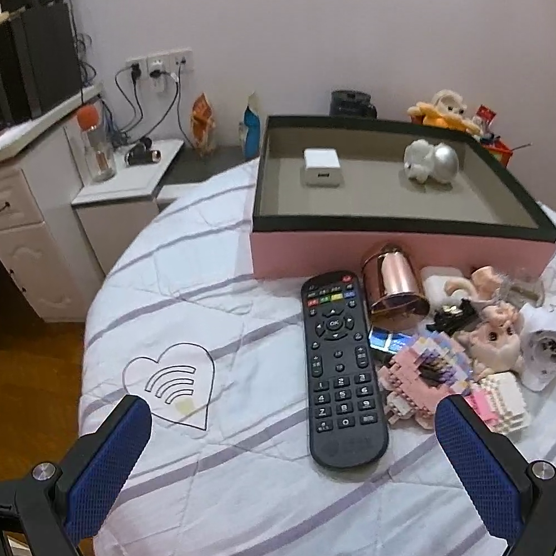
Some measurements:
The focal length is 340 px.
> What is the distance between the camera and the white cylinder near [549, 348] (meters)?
0.194 m
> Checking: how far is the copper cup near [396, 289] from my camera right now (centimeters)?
22.4 cm
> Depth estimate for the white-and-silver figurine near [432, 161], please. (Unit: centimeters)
35.0 cm
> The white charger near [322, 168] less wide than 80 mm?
Yes
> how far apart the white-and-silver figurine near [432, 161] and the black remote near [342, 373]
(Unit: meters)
0.283 m
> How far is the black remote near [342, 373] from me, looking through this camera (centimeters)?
20.5 cm
